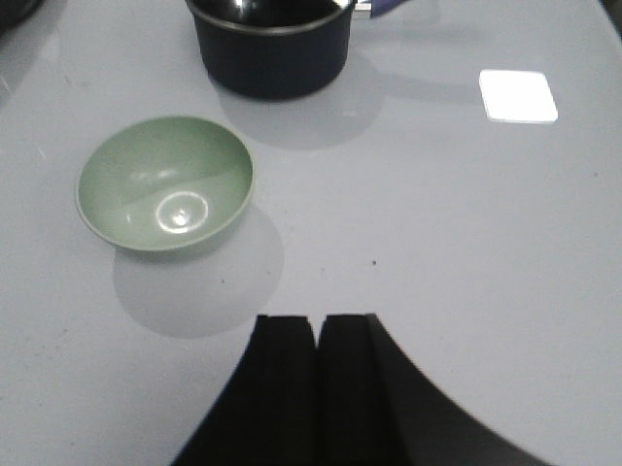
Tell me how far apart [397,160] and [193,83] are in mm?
230

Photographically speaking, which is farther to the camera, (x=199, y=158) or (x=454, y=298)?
(x=199, y=158)

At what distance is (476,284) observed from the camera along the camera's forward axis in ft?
1.269

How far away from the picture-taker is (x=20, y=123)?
18.55 inches

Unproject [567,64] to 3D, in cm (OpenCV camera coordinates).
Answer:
(29.0, -17.6, 54.1)

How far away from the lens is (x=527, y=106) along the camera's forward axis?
502mm

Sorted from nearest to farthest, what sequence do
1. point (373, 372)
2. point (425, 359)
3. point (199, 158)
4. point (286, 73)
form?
point (373, 372), point (425, 359), point (199, 158), point (286, 73)

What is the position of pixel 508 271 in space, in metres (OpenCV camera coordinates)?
(0.165, 0.041, 0.394)

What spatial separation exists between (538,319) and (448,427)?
0.339 metres

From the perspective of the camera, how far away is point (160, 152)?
0.437 metres

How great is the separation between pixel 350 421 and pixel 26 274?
14.97 inches

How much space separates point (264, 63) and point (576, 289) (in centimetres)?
33.5

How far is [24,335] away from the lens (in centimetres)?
35.5

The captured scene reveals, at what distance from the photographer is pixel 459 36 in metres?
0.565

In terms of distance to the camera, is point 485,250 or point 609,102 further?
point 609,102

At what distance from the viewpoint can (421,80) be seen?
52.2 cm

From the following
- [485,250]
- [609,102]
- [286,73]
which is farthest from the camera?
[609,102]

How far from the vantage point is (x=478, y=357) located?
0.354 m

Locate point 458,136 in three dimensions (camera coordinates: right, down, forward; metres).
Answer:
(0.149, -0.085, 0.476)

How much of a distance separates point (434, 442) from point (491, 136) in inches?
17.86

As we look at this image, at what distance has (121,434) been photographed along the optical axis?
0.320m

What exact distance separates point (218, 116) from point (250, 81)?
1.90 inches

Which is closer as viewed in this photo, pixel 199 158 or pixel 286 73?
pixel 199 158
